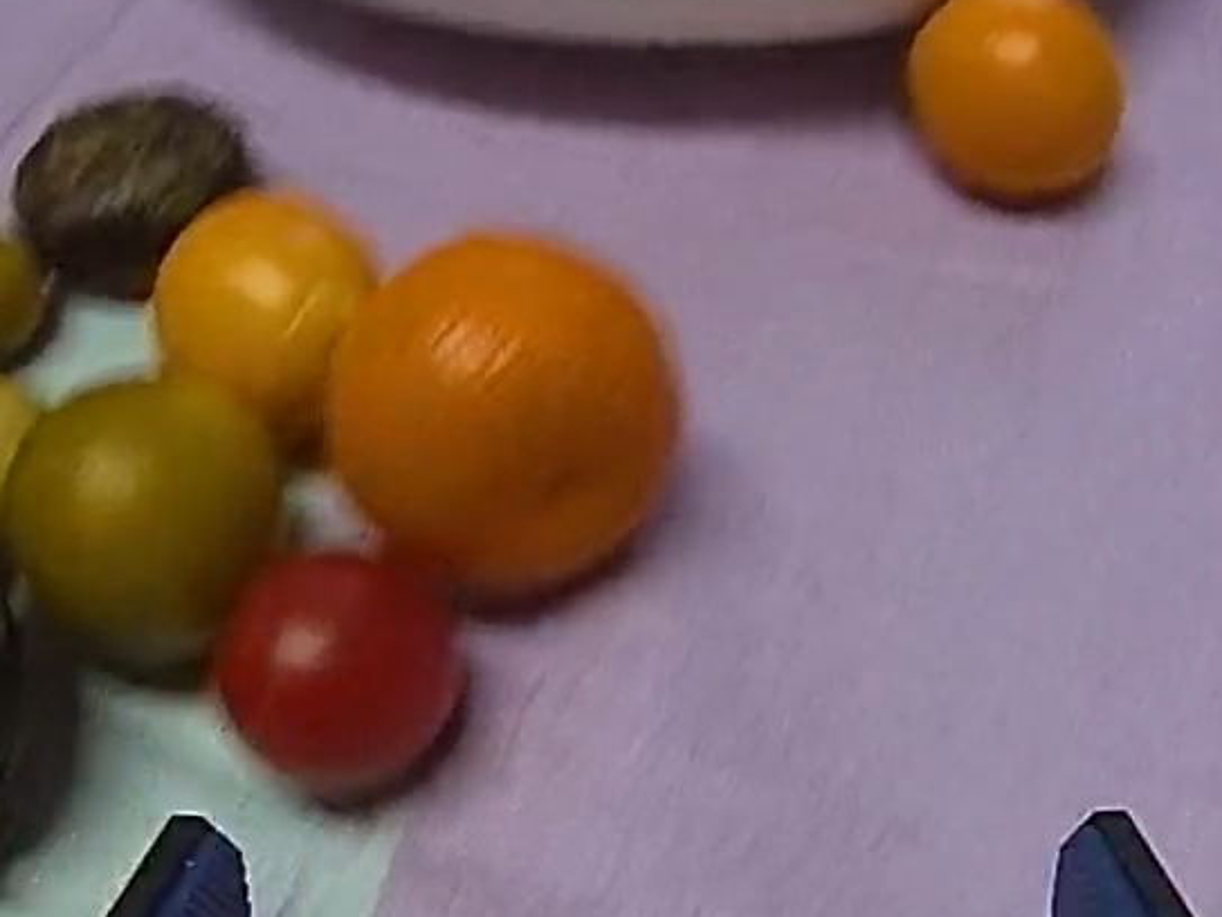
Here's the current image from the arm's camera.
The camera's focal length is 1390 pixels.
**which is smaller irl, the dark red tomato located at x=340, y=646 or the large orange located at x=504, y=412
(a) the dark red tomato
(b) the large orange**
a

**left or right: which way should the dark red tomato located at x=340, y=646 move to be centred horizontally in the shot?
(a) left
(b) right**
b

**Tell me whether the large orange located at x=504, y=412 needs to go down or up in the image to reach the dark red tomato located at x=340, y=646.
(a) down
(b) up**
a

